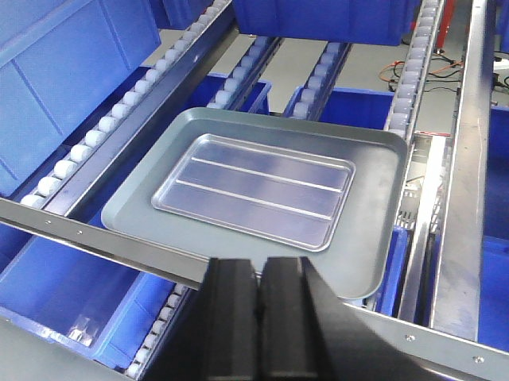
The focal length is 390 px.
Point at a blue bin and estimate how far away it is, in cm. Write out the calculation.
Position in the image: (363, 21)
Opposite edges: (238, 22), (409, 22)
Apparent size = 409 - 238 = 171 px
Real size ≈ 30.8 cm
Depth = focal length · real size / apparent size = 390 · 30.8 / 171 = 70.2 cm
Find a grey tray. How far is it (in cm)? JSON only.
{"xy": [351, 265], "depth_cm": 39.8}
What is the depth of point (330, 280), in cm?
38.9
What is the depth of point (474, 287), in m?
0.328
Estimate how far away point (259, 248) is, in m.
0.420
